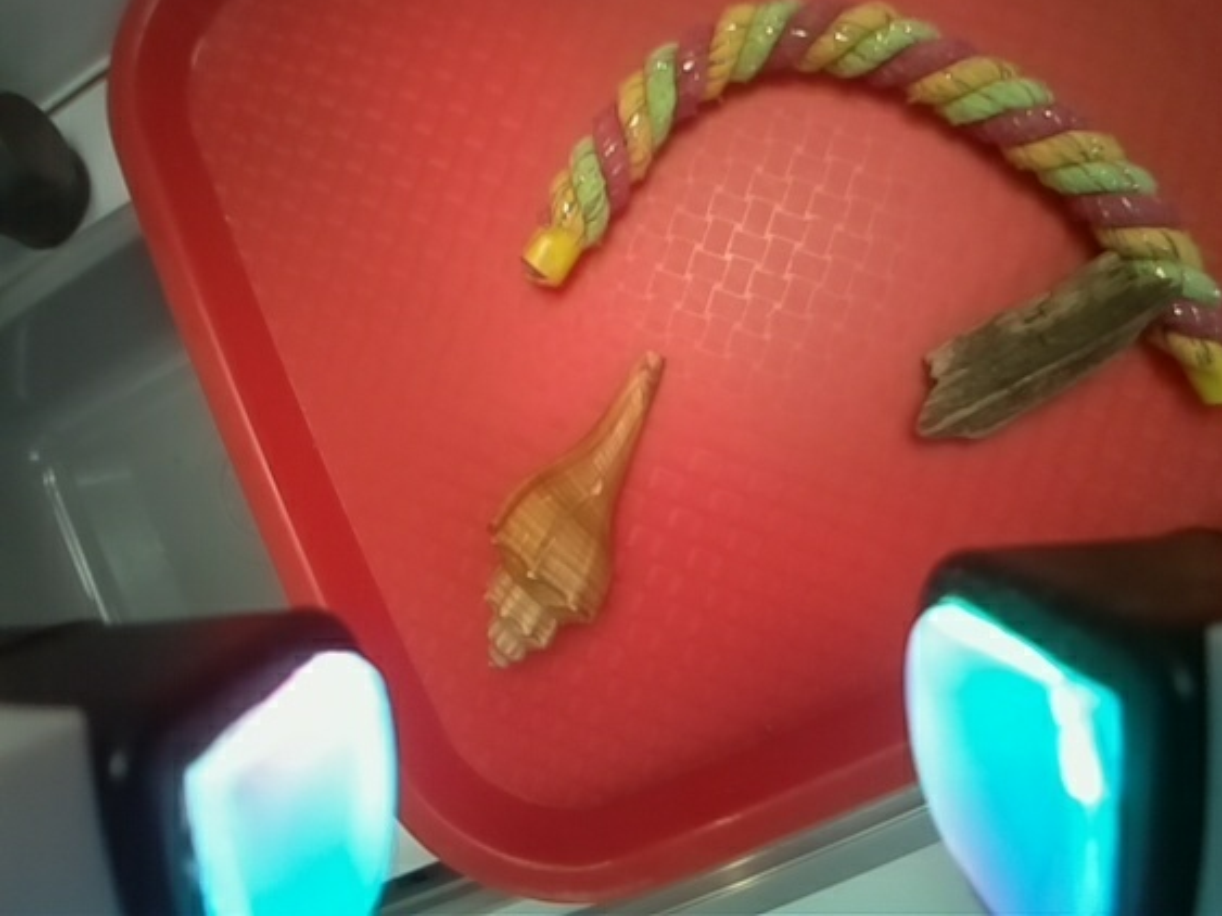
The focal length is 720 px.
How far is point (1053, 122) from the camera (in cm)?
16.6
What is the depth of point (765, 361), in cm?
18.7
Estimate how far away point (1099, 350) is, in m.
0.17
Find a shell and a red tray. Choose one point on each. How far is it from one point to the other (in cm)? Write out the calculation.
Shell: pixel (552, 535), depth ≈ 16.5 cm
Red tray: pixel (363, 68), depth ≈ 20.2 cm
Difference in the image plane ≈ 14.1 cm
Depth difference = 20.2 - 16.5 = 3.7 cm
Straight-line distance = √(difference in the image plane² + depth difference²) = √(14.1² + 3.7²) = 14.6 cm
